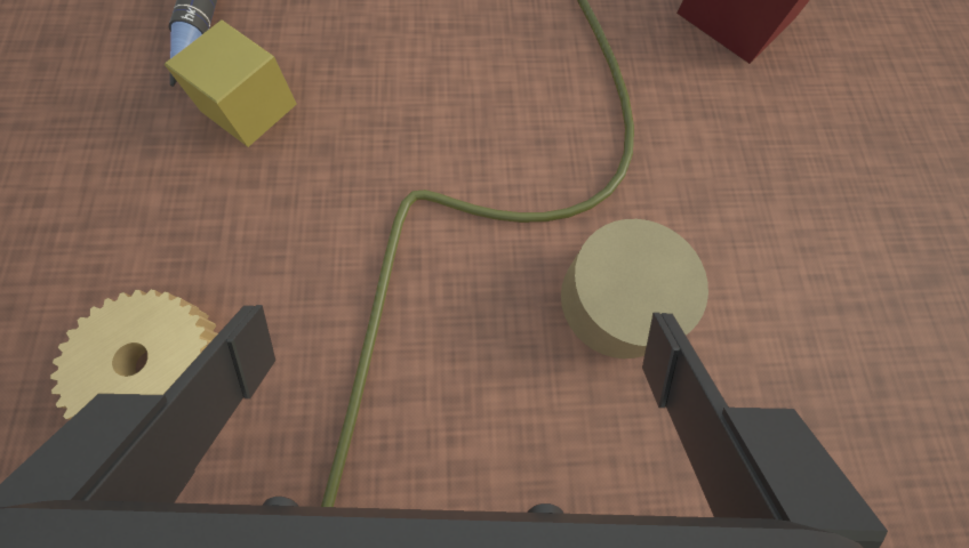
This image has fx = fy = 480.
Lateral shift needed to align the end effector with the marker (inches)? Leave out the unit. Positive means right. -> -5.9
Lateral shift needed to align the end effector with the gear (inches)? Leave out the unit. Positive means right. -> -5.4
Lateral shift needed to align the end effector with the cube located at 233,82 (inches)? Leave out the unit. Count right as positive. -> -4.2
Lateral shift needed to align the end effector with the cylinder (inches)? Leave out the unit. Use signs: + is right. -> 2.6
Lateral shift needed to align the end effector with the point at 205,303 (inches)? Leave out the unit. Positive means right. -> -4.7
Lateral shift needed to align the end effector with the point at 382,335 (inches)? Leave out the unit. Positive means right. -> -1.6
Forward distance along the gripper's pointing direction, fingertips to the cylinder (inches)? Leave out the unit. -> 2.5
